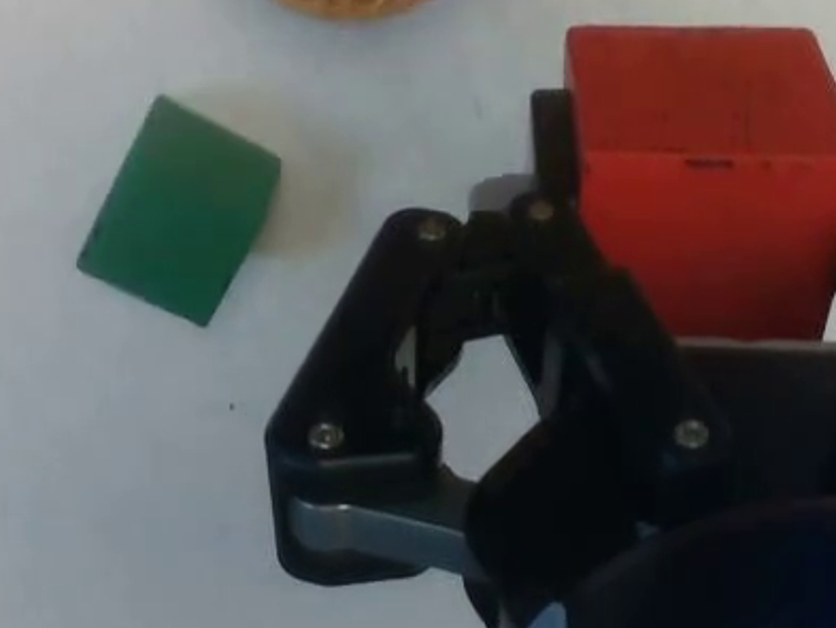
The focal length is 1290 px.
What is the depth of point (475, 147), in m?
0.47
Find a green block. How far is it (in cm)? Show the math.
Location: (190, 201)
Opposite edges: (141, 298), (225, 131)
Size in pixels = √((225 - 141)² + (298 - 131)²) = 187 px
True size ≈ 6.7 cm
Depth = focal length × true size / size in pixels = 1290 × 6.7 / 187 = 46.2 cm
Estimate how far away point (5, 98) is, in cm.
46.1
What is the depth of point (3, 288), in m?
0.50
